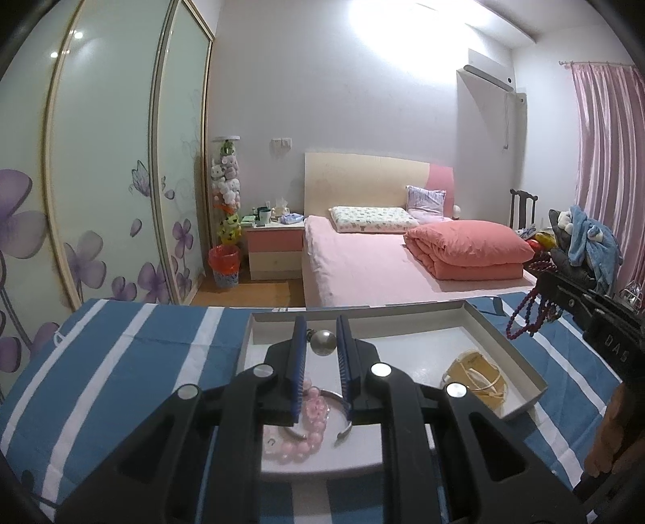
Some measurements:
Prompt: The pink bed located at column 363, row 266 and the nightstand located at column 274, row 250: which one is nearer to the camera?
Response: the pink bed

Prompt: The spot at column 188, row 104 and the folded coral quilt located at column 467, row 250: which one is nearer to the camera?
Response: the folded coral quilt located at column 467, row 250

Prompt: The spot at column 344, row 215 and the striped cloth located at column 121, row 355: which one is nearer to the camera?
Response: the striped cloth located at column 121, row 355

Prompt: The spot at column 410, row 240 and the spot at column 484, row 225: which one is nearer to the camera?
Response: the spot at column 484, row 225

